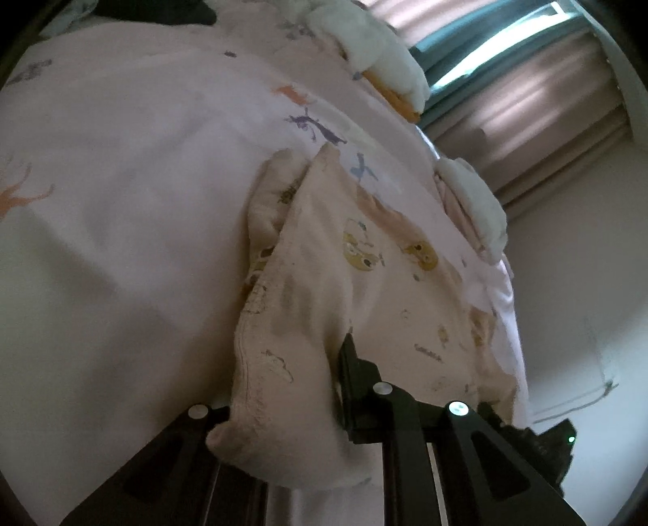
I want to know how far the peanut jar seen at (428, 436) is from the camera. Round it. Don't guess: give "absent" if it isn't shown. absent
